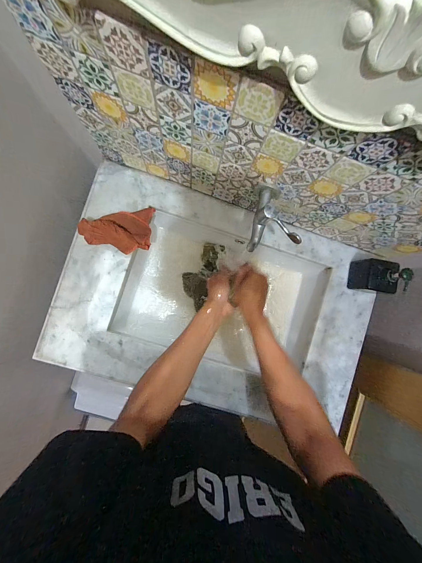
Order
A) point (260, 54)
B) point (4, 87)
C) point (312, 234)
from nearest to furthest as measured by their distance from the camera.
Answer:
point (260, 54), point (4, 87), point (312, 234)

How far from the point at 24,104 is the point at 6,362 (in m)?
0.495

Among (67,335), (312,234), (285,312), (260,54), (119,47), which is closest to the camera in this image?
(260,54)

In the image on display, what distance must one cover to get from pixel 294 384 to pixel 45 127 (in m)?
0.620

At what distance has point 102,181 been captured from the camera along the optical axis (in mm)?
504

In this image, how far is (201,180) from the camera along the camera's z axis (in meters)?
0.470

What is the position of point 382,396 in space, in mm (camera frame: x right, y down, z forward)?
(422, 284, 569)

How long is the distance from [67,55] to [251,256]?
0.525 metres

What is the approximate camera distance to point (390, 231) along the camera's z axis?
431mm

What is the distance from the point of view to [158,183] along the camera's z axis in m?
0.512

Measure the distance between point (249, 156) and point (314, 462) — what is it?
1.508 feet

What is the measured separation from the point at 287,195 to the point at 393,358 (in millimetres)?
497

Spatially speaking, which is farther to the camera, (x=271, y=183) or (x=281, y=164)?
(x=271, y=183)

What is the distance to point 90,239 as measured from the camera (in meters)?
0.484

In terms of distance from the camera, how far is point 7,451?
59.0 centimetres

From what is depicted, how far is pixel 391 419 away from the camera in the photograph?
539mm

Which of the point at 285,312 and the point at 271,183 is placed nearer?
the point at 271,183

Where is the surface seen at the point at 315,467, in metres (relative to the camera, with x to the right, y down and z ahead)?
(0.151, 0.269, 0.334)

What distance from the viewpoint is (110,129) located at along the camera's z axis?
393 millimetres

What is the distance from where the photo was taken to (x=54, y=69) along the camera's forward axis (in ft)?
0.962

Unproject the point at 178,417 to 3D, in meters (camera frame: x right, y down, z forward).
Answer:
(-0.071, 0.297, 0.503)

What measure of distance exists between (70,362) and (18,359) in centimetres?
16.7

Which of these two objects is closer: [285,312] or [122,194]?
[122,194]
